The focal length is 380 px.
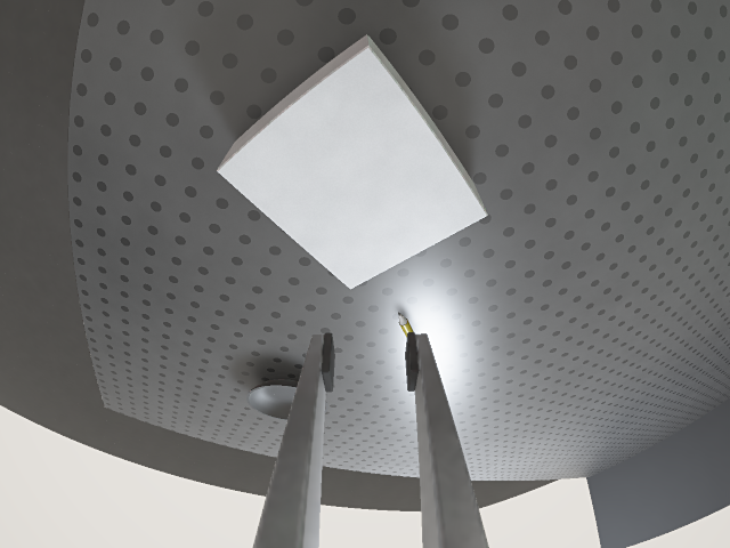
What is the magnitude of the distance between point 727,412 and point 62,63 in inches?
84.61

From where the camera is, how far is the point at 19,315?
153.3 cm

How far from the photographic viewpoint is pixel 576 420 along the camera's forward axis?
1.873 feet

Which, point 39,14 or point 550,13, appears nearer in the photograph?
point 550,13

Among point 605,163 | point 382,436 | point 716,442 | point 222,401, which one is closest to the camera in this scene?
point 605,163

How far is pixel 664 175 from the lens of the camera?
22.9cm

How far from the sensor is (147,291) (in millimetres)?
319

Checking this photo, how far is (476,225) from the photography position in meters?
0.27

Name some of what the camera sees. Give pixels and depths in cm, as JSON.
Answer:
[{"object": "box", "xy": [354, 168], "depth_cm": 19.4}, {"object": "bowl", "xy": [274, 397], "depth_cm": 45.2}]

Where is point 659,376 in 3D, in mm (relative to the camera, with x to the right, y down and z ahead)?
(498, 172, 480)

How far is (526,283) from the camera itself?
0.32 meters

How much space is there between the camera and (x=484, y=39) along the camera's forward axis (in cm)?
17.6

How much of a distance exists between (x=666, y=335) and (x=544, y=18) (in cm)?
44.8

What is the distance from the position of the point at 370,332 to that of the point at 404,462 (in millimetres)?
445

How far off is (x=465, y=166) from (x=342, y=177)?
9.0 centimetres

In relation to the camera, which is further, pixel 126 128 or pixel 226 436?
pixel 226 436

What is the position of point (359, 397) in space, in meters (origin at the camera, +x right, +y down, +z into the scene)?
(-0.007, 0.157, 0.459)

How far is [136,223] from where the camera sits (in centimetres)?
26.2
